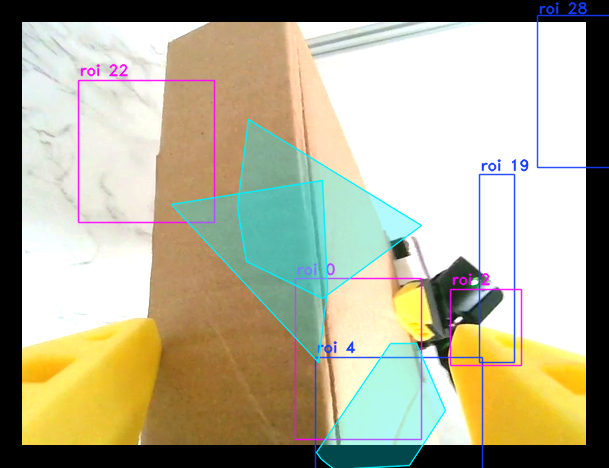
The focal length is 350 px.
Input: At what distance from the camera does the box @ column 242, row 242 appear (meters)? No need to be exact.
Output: 0.09
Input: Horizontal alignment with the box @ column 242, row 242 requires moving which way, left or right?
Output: left
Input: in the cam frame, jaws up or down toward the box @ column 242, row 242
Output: up
